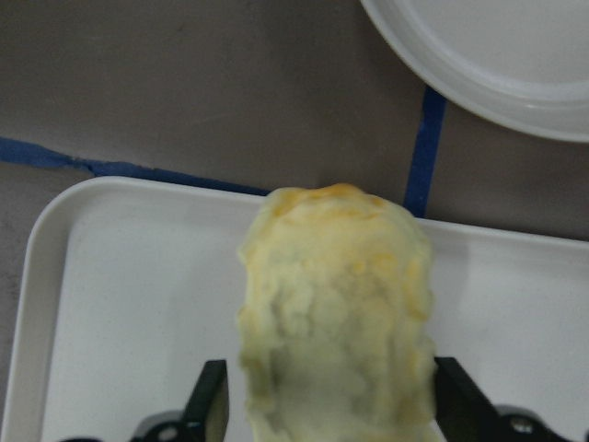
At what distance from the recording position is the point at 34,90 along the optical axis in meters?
0.183

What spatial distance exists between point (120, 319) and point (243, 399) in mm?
84

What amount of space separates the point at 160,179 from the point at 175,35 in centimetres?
6.2

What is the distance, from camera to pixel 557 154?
185 mm

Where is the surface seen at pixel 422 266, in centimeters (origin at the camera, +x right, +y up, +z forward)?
(4.1, -1.5, 13.9)

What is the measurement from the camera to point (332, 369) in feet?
0.426

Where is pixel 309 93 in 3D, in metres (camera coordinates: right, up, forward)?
(0.006, 0.055, 0.185)

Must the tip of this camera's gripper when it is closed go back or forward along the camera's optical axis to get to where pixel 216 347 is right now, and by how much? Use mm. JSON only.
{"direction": "forward", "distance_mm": 21}

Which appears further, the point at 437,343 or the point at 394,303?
the point at 437,343

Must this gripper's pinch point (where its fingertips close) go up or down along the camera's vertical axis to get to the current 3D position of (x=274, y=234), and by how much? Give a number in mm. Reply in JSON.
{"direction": "up", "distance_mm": 53}

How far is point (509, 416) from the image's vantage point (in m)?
0.106

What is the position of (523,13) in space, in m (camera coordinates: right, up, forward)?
(0.098, 0.090, 0.183)

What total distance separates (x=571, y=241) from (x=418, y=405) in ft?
0.335

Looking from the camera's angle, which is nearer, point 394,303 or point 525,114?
point 394,303

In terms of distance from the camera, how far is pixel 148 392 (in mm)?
180

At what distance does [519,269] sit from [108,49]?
0.657ft

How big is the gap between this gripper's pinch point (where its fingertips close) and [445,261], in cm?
7.0

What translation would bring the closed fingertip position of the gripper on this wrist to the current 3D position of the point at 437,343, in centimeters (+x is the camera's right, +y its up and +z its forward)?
(4.8, 0.6, 2.2)

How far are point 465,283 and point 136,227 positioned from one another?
0.142 metres

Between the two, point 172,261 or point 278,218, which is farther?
point 172,261

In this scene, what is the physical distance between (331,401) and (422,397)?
2.7 cm

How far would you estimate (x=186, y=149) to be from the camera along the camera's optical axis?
0.184m

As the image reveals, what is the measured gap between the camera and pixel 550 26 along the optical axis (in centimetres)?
18.4

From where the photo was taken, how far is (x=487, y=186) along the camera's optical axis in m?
0.185

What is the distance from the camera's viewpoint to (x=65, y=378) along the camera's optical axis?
0.180m
